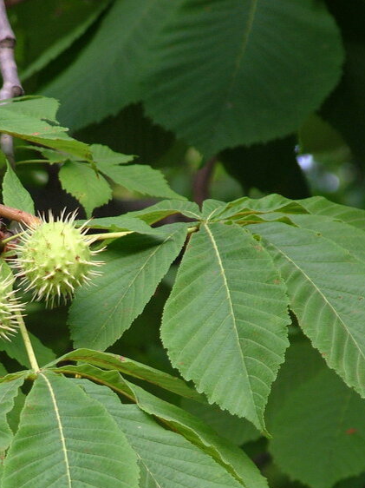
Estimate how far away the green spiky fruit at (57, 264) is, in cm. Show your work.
Opposite edges: (25, 290), (94, 238)
Real span ≈ 4.9 cm
Apparent span = √((94 − 25)² + (290 − 238)²) = 86 px
Focal length ≈ 2890 px
Depth = focal length × real span ÷ apparent span = 2890 × 4.9 ÷ 86 = 164.7 cm
